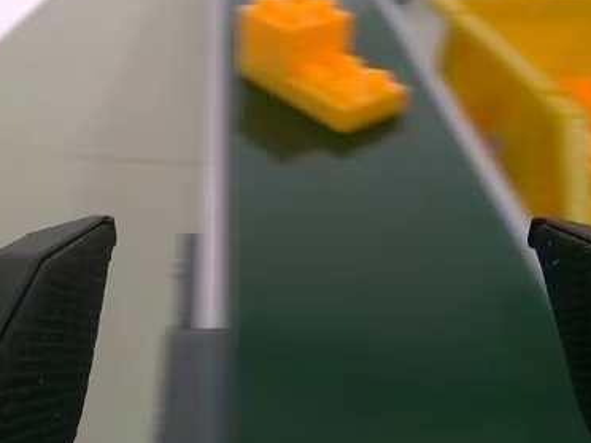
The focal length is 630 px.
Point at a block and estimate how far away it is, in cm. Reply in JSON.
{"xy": [296, 30], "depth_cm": 22.5}
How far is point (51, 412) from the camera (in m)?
0.07
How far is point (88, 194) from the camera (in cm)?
30.8
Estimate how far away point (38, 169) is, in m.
0.33
